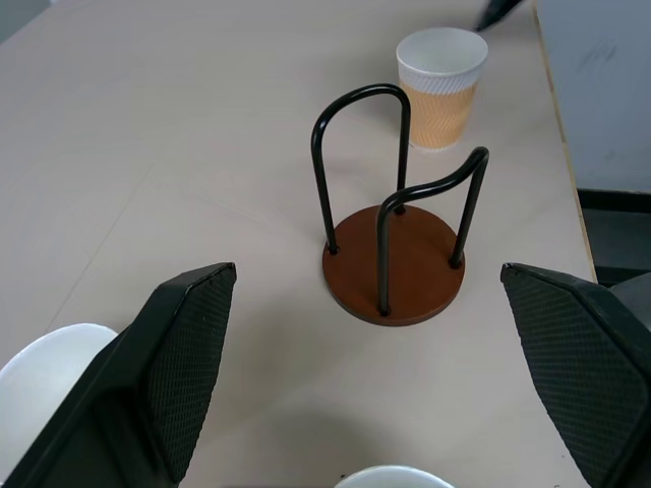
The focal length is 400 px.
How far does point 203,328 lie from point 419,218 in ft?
0.84

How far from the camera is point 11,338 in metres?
0.31

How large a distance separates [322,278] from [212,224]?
11.6 cm

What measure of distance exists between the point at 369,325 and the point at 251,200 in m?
0.16

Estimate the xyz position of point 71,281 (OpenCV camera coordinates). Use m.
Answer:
(-0.215, 0.030, 0.336)

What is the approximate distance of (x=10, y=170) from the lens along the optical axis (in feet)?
1.42

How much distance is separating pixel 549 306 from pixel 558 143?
333 mm

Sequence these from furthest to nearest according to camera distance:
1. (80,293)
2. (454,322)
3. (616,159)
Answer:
1. (616,159)
2. (80,293)
3. (454,322)

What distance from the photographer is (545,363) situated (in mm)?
85

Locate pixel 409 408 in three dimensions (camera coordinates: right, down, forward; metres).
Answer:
(0.051, 0.099, 0.243)

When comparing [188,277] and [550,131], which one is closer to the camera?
[188,277]

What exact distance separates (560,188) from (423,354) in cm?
18.7

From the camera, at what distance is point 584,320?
71 millimetres

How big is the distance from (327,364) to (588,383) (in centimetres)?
20.8

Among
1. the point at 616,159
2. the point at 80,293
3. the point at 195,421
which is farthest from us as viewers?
the point at 616,159

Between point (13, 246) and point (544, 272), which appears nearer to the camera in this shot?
point (544, 272)

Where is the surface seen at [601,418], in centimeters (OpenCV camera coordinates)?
(4.7, 2.9, 6.7)

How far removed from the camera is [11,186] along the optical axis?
416mm

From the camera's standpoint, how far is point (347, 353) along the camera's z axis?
269mm

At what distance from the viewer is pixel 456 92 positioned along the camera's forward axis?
316 millimetres

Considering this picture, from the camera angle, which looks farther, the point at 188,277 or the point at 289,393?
the point at 289,393

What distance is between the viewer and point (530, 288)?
0.09m

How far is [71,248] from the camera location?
14.04 inches
